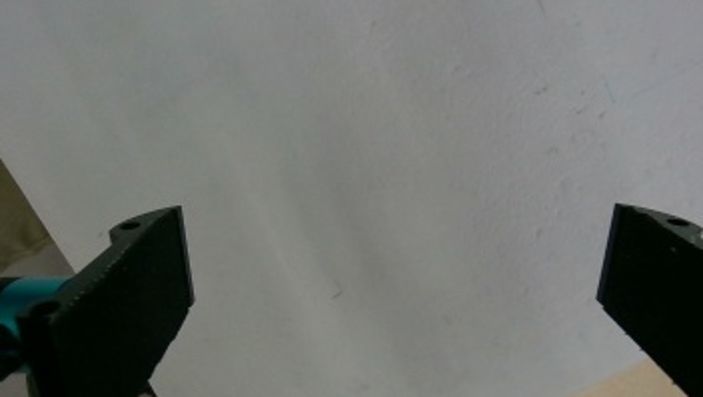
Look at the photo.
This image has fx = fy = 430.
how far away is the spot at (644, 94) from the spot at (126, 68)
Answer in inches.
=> They're about 8.8in apart.
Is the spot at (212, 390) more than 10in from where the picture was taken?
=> No.
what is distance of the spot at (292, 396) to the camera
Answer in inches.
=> Roughly 7.9in.
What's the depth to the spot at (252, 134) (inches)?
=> About 7.3in from the camera.
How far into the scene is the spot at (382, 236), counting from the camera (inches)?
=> Roughly 7.6in from the viewpoint.
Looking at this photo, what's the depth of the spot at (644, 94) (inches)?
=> Close to 7.5in.
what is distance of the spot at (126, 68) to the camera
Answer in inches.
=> Close to 7.0in.
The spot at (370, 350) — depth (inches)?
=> The spot at (370, 350) sits about 7.9in away.
